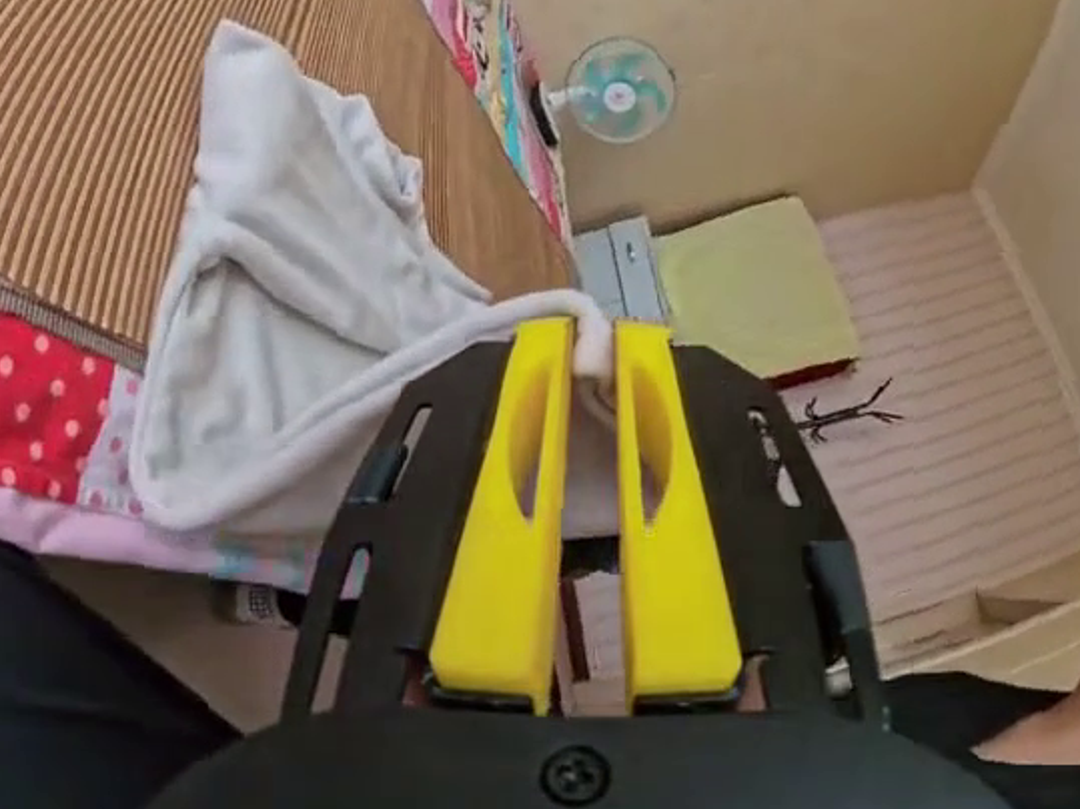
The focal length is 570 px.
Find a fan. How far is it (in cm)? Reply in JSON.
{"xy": [616, 93], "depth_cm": 231.5}
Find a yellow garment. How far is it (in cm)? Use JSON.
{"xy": [756, 287], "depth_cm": 359.4}
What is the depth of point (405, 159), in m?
0.868
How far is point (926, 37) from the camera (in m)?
2.612
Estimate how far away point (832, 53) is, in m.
2.701
